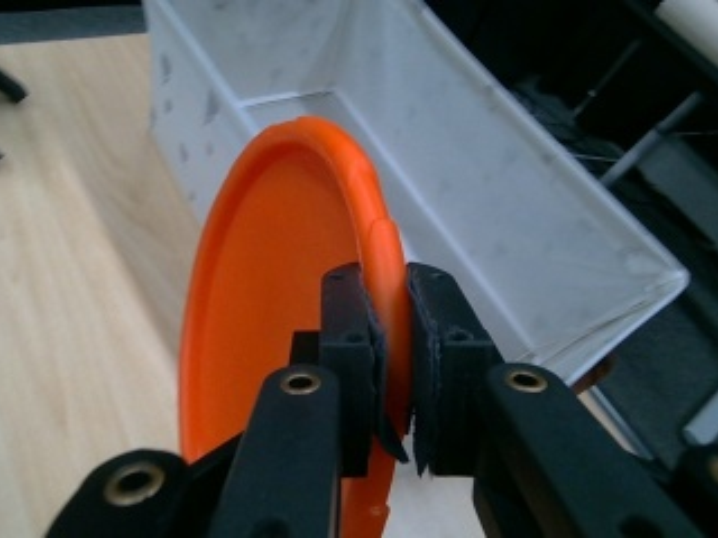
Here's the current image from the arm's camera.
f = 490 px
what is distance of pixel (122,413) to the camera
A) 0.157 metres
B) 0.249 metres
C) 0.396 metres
C
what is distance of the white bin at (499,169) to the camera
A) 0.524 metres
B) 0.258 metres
A
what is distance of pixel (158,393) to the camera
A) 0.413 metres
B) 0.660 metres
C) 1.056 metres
A
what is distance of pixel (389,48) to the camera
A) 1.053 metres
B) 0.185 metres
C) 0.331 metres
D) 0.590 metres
D
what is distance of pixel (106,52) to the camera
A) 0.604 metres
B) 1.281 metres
A
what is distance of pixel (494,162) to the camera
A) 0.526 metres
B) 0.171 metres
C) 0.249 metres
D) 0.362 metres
A
